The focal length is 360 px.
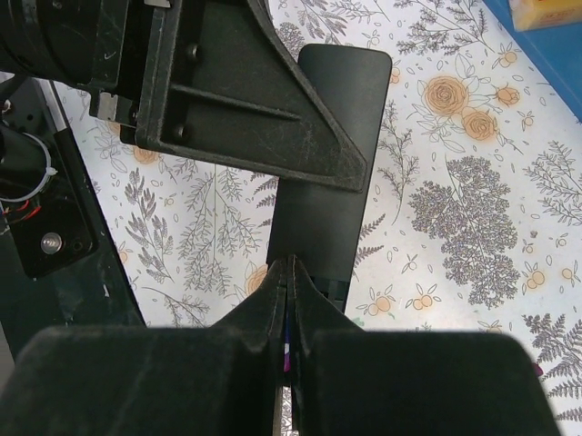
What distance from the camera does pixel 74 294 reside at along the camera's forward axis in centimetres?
32.5

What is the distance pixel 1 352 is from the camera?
0.320 m

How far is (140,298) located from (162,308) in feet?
0.073

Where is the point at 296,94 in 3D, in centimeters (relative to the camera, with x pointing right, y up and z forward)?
(0.2, 4.8, 13.5)

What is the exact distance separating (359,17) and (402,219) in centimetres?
20.1

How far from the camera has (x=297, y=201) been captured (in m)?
0.149

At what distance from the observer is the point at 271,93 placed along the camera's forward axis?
5.34 inches

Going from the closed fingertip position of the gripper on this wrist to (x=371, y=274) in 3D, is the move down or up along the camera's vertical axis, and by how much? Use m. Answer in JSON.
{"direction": "down", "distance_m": 0.026}

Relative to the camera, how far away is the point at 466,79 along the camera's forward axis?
32.7cm

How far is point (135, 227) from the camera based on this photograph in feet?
1.076

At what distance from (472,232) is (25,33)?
0.322 meters

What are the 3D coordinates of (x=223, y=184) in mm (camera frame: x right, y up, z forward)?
(-62, 34, 328)

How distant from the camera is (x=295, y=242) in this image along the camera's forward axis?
0.495ft

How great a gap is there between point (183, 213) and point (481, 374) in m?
0.318

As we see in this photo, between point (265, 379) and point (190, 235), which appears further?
point (190, 235)

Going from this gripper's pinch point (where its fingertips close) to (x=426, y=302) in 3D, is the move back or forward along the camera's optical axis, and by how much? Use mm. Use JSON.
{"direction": "forward", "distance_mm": 153}

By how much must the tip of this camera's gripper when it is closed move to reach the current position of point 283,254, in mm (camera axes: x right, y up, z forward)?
(-2, 5, 3)

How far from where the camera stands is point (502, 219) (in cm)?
30.7

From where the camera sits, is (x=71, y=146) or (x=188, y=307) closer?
(x=188, y=307)

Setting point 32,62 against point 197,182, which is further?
point 197,182

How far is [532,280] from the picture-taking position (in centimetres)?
29.8

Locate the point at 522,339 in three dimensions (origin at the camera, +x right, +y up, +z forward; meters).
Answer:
(0.191, -0.097, 0.293)

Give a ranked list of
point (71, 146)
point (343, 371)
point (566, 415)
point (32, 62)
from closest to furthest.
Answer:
point (343, 371)
point (32, 62)
point (566, 415)
point (71, 146)

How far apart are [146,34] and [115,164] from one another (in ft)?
0.784

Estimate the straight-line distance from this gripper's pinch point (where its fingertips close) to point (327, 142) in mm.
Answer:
53

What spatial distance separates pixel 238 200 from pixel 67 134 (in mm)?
186

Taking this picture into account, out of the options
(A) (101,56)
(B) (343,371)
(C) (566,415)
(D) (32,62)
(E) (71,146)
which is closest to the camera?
(B) (343,371)
